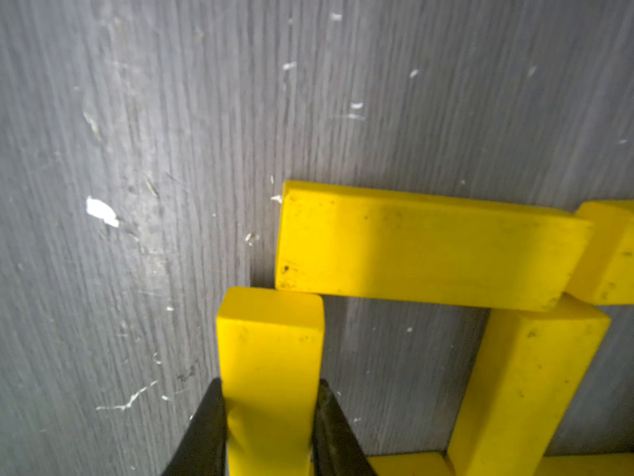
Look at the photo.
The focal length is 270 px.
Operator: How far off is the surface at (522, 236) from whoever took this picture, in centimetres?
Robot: 8.2 cm
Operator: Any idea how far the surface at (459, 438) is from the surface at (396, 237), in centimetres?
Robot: 10.2 cm
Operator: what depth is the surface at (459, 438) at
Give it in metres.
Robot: 0.124 m
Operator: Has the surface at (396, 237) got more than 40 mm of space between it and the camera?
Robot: yes
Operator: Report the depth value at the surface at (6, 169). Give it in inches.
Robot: 2.7 in
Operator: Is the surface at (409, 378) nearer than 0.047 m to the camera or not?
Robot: no
